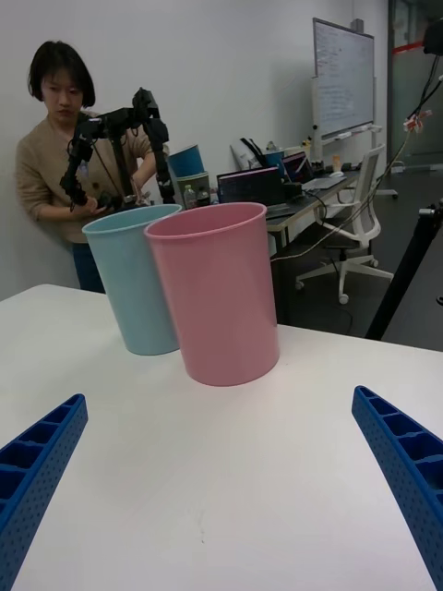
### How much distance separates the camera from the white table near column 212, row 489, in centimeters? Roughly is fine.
36 cm

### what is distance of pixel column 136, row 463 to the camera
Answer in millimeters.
404 mm

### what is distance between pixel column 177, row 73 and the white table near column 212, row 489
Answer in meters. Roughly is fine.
2.33 m

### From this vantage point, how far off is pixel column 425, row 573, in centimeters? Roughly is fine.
26 cm

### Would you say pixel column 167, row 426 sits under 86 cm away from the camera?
yep

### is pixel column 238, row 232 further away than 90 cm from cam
nope

